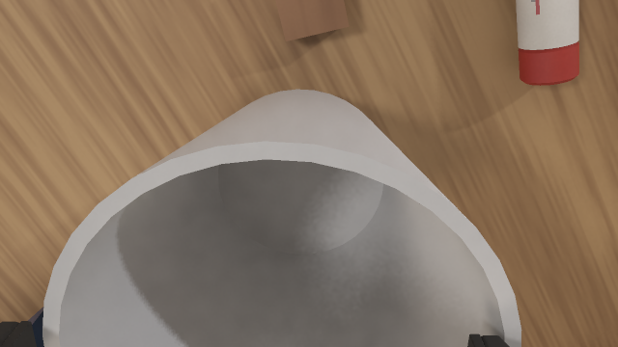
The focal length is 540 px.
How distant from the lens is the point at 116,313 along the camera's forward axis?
0.120m

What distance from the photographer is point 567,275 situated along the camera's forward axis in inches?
7.71

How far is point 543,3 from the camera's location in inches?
5.77

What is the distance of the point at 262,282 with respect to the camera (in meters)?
0.175

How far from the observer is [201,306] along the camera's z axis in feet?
0.499

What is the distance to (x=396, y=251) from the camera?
0.526 feet

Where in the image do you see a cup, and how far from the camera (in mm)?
(279, 245), 190 mm

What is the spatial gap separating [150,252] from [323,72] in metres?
0.077

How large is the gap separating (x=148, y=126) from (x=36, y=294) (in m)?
0.084

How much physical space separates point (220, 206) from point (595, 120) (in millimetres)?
125

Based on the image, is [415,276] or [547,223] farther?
[547,223]

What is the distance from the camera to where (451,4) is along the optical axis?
162 millimetres

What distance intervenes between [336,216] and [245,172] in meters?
0.034

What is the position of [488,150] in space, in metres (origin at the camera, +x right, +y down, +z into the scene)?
(0.059, -0.007, 0.179)

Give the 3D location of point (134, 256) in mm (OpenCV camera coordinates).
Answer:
(-41, 19, 126)

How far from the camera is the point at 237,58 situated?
170 millimetres

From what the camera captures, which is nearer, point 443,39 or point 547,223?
point 443,39

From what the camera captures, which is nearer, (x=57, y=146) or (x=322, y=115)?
(x=322, y=115)
